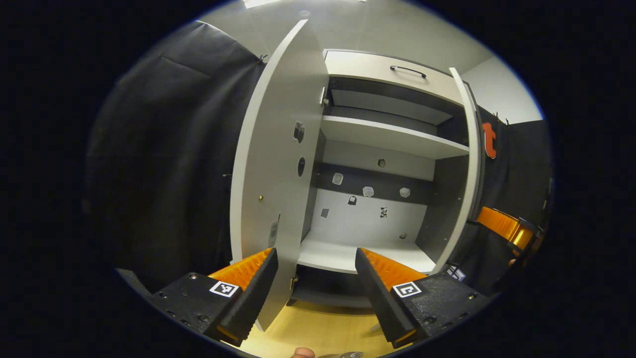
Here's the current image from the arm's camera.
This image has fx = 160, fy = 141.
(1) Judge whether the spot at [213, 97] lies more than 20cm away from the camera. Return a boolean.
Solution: true
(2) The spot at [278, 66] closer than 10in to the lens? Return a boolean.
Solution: true
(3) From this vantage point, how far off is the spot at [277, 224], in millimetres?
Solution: Close to 215mm.
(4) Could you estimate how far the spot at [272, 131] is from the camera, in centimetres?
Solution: That's 15.9cm.
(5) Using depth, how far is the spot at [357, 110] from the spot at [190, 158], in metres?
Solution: Around 0.685m.
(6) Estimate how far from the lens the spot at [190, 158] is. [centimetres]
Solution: Estimated at 41.7cm.
